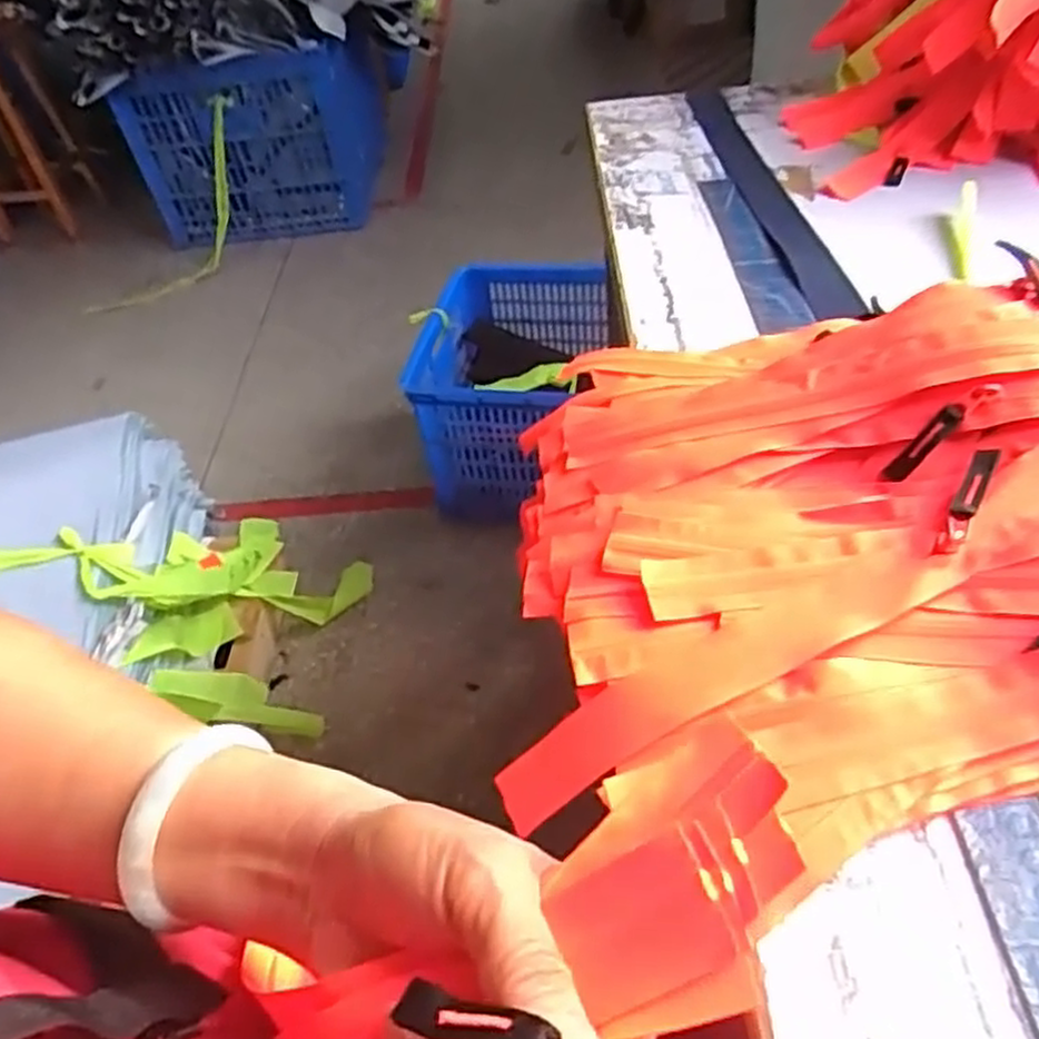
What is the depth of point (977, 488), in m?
0.374
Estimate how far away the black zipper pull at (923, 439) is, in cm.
40.7
